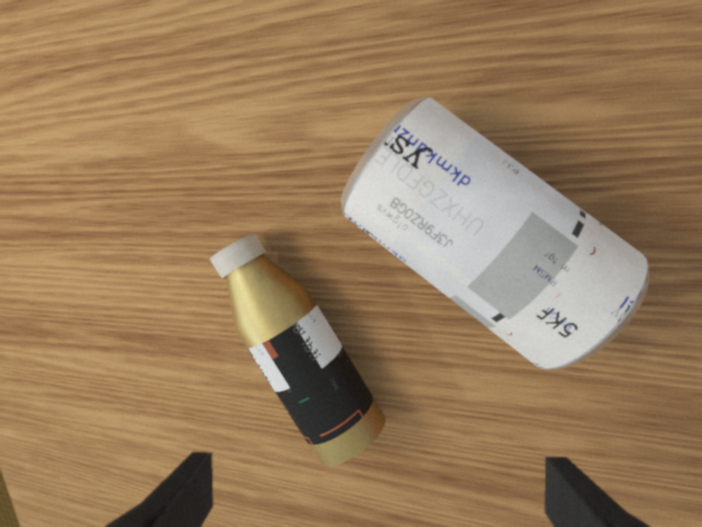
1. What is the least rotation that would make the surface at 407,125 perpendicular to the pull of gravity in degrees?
38 deg
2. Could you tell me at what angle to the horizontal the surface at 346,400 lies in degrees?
56 deg
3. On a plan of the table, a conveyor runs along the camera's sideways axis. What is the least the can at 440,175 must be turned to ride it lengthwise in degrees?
35 deg
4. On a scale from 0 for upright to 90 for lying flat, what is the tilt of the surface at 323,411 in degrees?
68 deg
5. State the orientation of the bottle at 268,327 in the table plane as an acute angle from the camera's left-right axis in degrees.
57 deg
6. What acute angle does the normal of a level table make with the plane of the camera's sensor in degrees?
65 deg
